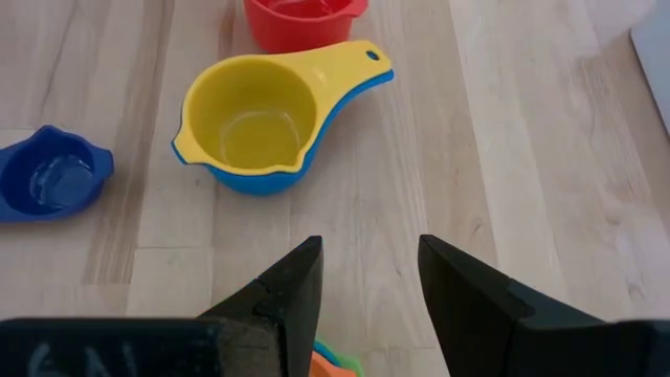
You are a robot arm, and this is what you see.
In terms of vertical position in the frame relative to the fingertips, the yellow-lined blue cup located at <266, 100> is further up.
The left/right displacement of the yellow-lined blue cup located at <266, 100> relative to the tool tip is 2.3 inches to the left.
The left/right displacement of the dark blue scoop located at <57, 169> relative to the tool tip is 7.2 inches to the left.
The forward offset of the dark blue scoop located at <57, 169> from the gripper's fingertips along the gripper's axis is 3.9 inches.
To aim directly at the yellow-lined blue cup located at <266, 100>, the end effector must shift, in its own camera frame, up.
